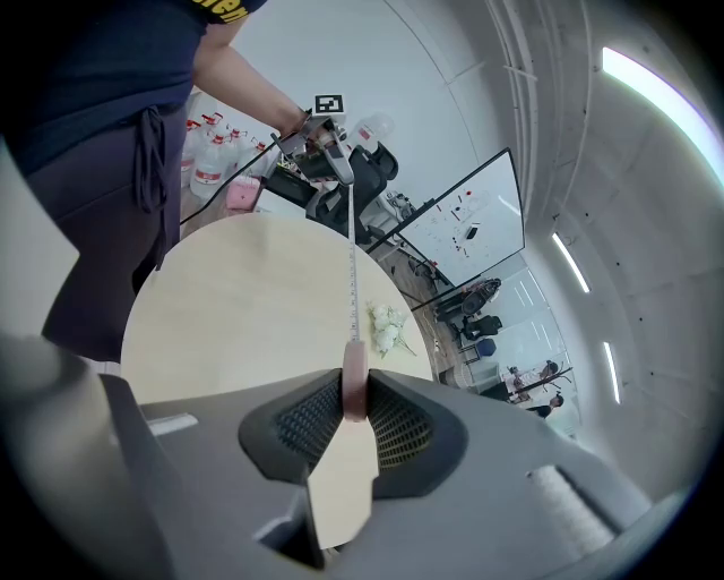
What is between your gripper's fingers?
A pink tape measure case
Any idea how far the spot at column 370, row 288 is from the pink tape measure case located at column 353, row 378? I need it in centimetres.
61.2 centimetres
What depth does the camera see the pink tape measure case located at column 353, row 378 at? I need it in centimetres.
9.4 centimetres
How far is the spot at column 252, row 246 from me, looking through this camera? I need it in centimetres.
39.7 centimetres
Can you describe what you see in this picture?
A gripper holds a pink tape measure over a round, pale table with white flowers on it, while a person in dark clothes stands nearby with a device at the tape's far end, in a room with a whiteboard and chairs.
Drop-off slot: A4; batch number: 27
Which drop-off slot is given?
Slot A4
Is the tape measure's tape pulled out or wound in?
The tape is pulled out.
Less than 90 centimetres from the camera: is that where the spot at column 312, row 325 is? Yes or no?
Yes
